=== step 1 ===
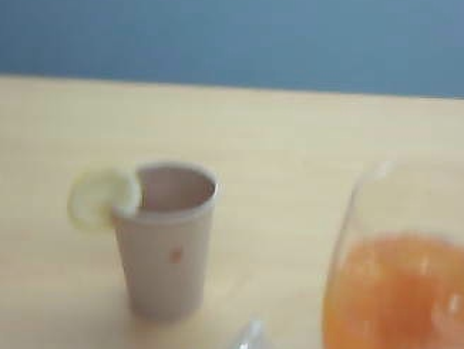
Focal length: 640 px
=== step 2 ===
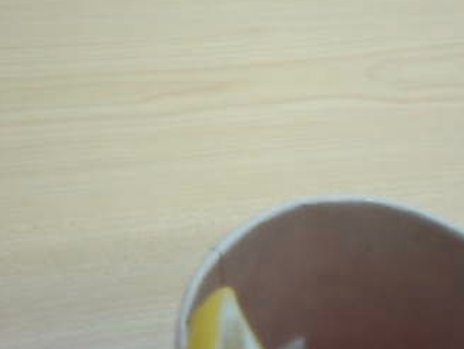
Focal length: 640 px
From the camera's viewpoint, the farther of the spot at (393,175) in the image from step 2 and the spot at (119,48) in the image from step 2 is the spot at (119,48) in the image from step 2.
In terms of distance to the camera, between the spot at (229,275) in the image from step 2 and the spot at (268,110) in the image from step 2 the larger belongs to the spot at (268,110) in the image from step 2.
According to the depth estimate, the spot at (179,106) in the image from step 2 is 33.5 centimetres from the camera.
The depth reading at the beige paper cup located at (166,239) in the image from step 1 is 42.1 centimetres.
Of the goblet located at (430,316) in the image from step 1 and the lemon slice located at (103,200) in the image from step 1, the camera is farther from the lemon slice.
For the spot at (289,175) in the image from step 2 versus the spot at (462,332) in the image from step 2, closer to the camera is the spot at (462,332) in the image from step 2.
